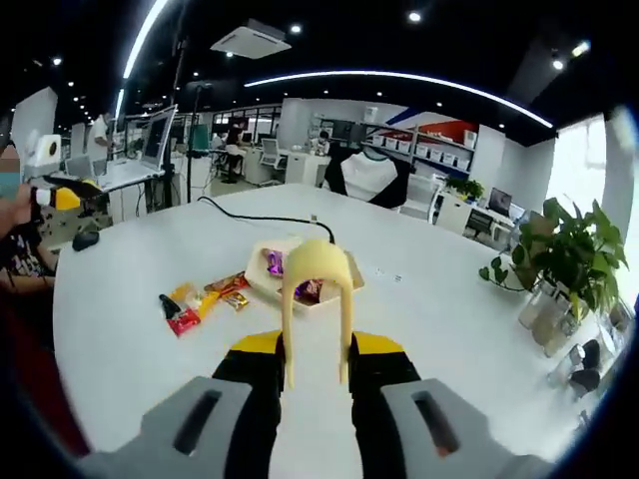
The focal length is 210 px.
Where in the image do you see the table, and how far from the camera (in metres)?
(449, 329), 0.289 metres

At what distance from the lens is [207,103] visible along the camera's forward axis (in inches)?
56.66

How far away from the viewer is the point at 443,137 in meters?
3.669

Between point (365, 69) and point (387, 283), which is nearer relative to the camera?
point (387, 283)

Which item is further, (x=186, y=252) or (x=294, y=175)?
(x=294, y=175)

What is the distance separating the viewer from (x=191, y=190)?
1.760m

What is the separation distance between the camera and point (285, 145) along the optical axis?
17.281ft

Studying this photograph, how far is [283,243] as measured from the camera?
44.0 centimetres

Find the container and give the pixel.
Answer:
(262, 281)

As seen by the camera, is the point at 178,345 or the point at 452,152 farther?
the point at 452,152

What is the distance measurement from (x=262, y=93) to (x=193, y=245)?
6142mm

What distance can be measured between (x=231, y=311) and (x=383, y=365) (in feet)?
0.867

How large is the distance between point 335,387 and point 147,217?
682 millimetres

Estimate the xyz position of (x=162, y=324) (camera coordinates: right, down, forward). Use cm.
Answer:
(-21.7, 12.2, 21.7)

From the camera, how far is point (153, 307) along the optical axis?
0.778 feet

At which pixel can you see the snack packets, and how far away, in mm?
[200,297], 267 mm

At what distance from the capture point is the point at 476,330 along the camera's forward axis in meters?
0.283

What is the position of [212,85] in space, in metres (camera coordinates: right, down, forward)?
(-0.974, -1.426, 1.390)

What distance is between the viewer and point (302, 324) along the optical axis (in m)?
0.282

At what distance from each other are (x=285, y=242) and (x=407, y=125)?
5.186m
